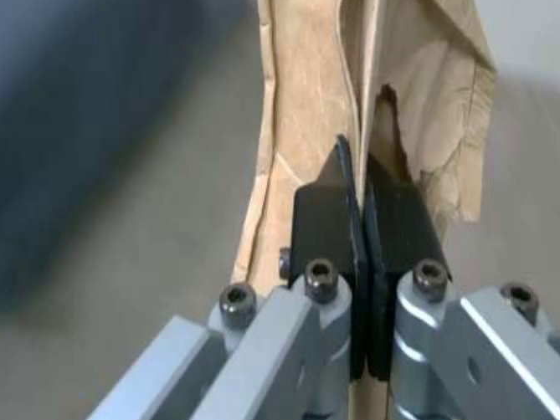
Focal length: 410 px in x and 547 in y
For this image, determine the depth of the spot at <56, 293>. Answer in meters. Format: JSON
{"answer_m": 0.679}

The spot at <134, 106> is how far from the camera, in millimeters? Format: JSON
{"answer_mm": 738}

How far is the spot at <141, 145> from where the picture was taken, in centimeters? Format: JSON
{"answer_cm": 76.2}

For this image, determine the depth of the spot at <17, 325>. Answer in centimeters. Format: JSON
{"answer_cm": 66.8}

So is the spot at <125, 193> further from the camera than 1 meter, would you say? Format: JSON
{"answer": false}

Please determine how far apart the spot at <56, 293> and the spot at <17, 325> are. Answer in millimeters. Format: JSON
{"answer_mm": 62}

